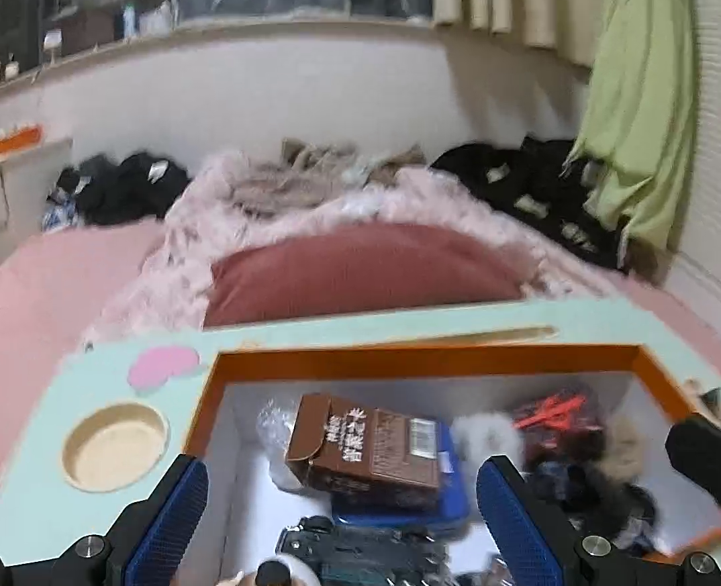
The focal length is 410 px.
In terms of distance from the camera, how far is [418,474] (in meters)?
0.148

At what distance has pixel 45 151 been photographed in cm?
101.1

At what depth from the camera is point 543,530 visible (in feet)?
0.226

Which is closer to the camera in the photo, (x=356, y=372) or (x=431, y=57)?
(x=356, y=372)

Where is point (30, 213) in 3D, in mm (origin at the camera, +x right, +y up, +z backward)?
(-998, 287, -964)

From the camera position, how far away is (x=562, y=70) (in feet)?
3.966

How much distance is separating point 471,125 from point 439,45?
0.296 m

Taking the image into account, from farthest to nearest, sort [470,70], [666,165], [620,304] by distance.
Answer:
[470,70] → [666,165] → [620,304]

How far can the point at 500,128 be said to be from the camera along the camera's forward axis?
51.30 inches

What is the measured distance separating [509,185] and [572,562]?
1.280 meters

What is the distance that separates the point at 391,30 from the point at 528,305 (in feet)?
3.783

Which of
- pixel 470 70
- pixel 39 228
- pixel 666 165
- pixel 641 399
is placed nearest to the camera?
pixel 641 399

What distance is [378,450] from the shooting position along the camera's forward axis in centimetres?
15.4

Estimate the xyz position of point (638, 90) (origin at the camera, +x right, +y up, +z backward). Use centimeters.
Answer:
(69.8, 54.0, -78.3)

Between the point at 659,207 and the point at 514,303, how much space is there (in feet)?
2.635

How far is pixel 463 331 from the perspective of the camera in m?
0.324

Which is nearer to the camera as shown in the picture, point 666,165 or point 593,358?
point 593,358

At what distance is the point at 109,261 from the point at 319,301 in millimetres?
716

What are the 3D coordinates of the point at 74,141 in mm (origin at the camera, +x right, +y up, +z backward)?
(-986, 580, -1145)

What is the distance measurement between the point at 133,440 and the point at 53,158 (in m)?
1.342

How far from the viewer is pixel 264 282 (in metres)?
0.373

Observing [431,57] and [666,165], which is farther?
[431,57]

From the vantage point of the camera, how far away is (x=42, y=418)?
0.216 m
